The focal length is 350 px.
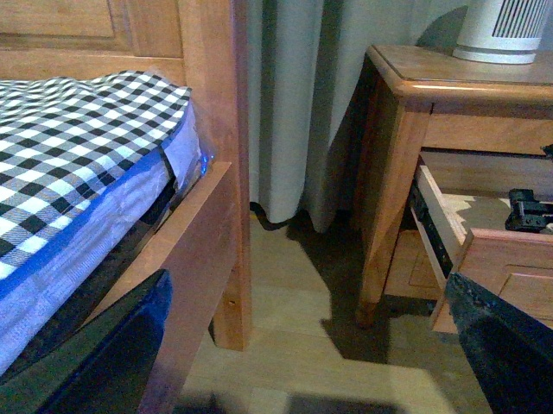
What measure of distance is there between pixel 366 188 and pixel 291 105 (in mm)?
251

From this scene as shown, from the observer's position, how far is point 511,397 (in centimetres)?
7.7

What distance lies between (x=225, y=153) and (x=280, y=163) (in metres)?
0.446

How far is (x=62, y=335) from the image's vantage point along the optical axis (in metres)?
0.201

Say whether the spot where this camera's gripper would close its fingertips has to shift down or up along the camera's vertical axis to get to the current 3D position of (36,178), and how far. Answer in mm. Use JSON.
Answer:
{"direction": "up", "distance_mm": 41}

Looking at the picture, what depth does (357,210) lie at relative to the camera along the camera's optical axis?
0.884 meters

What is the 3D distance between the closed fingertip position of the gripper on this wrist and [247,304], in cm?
53.4

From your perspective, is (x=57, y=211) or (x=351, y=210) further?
(x=351, y=210)

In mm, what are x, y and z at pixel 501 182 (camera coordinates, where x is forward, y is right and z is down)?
(496, 327, -43)

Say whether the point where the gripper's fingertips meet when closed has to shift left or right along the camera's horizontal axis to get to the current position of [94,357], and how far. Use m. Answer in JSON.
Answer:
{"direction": "left", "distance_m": 0.045}

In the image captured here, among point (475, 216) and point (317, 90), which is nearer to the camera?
point (475, 216)

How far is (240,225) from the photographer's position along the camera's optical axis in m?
0.485

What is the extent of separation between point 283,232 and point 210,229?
619mm

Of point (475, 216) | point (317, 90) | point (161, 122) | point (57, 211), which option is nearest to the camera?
point (57, 211)

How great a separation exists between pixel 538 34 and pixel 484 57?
7.6cm

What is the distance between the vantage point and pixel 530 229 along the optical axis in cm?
34.3

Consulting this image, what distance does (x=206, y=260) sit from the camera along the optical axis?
1.194 feet

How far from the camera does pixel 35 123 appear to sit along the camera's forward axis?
0.832ft

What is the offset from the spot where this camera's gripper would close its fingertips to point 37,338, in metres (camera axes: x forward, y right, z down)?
(0.087, -0.141, 0.049)

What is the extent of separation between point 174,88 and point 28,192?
0.226 meters

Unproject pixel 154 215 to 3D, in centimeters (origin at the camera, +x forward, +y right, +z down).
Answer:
(30.0, -10.6, 0.3)

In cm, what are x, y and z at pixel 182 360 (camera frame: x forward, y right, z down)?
(31.6, -8.6, 13.7)

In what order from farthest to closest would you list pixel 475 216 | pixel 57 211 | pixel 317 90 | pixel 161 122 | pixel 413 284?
1. pixel 317 90
2. pixel 413 284
3. pixel 475 216
4. pixel 161 122
5. pixel 57 211

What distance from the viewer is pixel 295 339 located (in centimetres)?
67.9

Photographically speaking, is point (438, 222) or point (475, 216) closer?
point (438, 222)

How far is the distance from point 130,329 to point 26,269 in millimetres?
139

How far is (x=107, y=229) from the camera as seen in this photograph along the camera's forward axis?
0.785 feet
